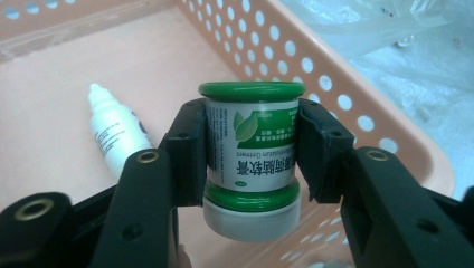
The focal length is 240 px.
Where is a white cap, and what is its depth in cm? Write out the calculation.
Position in the image: (244, 226)
Opposite edges: (206, 220), (299, 216)
Span in the image = √((299 − 206)² + (220 − 216)²) = 93 px
Actual span ≈ 3.3 cm
Distance = focal length × actual span / span in the image = 240 × 3.3 / 93 = 8.5 cm
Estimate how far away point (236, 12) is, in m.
0.171
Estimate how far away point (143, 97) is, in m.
0.197
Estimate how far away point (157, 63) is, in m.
0.214
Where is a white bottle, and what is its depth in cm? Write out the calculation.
Position in the image: (119, 132)
Opposite edges: (94, 137), (136, 116)
Span in the image = √((136 − 94)² + (137 − 116)²) = 47 px
Actual span ≈ 2.9 cm
Distance = focal length × actual span / span in the image = 240 × 2.9 / 47 = 14.8 cm
